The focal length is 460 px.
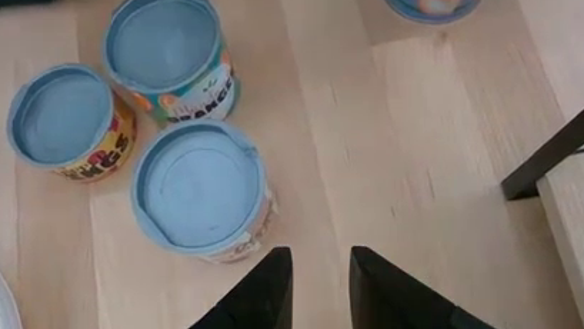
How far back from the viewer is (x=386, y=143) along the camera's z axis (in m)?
0.272

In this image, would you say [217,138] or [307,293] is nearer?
[217,138]

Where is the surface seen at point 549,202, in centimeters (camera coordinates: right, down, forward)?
(11.7, 1.7, 21.3)

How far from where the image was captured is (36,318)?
257 millimetres

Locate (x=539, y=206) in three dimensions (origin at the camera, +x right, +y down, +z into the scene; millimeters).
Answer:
(133, 23, 253)

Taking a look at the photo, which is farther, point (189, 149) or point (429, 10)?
point (429, 10)

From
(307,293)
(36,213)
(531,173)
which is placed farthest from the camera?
(36,213)

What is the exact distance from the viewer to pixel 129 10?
24.8 centimetres

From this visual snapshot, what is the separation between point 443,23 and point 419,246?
0.139 meters

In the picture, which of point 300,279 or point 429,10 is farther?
point 429,10

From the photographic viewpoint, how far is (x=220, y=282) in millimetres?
255

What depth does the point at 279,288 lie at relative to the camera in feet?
0.265

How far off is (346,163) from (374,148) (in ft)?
0.062

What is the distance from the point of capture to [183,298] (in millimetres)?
254

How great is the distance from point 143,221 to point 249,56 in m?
0.135

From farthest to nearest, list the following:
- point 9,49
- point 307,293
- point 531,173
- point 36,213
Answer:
1. point 9,49
2. point 36,213
3. point 307,293
4. point 531,173

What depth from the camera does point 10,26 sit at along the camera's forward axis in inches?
12.66

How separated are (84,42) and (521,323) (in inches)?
12.41

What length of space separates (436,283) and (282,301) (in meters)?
0.190

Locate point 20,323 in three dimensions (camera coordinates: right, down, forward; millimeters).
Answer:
(-153, 90, 250)

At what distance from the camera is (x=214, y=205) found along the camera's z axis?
8.51 inches

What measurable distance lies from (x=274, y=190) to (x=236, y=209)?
2.22 inches

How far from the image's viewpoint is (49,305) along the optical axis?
0.848 feet
